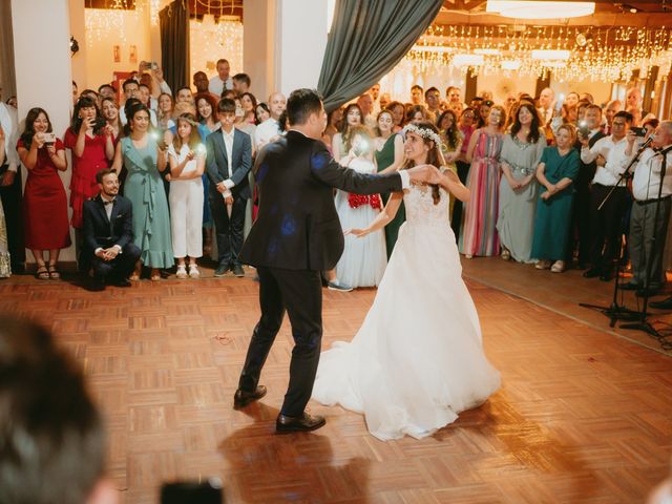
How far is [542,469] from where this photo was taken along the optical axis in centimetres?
315

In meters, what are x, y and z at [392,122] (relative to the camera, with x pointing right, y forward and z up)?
(0.52, 6.69, 1.20)

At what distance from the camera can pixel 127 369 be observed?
4117 mm

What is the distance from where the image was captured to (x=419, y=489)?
9.70 feet

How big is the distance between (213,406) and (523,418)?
5.19 ft

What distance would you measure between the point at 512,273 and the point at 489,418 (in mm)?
3468

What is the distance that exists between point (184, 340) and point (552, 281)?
363cm

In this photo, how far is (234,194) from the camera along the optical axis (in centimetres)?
641

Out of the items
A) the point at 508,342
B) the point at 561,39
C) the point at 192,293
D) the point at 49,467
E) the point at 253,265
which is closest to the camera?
the point at 49,467

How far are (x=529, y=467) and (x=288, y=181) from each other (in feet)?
5.42

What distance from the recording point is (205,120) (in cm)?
682

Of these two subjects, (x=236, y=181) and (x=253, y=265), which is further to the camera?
(x=236, y=181)

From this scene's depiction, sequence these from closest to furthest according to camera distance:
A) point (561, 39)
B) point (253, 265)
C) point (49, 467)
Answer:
point (49, 467)
point (253, 265)
point (561, 39)

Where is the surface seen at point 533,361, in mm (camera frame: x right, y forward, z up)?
(1233, 4488, -684)

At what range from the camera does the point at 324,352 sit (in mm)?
4344

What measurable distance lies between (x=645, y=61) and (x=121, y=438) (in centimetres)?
1322

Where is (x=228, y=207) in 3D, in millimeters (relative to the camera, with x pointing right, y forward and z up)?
(-965, 6457, 400)

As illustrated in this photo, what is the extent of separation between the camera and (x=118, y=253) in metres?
5.80

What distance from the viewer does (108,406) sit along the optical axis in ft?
11.8

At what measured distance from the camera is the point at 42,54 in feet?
19.8

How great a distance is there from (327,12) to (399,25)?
0.82 metres

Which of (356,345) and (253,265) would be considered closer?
(253,265)

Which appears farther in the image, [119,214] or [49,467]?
[119,214]
